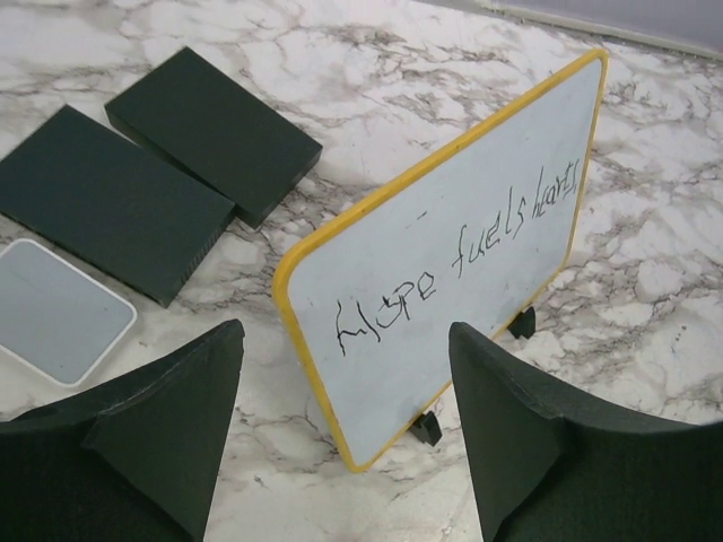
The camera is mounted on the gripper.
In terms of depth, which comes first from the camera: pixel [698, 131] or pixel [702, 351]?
Pixel [702, 351]
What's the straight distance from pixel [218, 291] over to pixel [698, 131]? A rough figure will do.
27 inches
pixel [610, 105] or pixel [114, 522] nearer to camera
Pixel [114, 522]
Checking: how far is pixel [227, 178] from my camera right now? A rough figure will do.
15 inches
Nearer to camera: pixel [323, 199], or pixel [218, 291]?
Pixel [218, 291]
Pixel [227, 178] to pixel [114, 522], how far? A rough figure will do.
13 inches
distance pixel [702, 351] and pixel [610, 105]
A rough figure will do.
13 inches
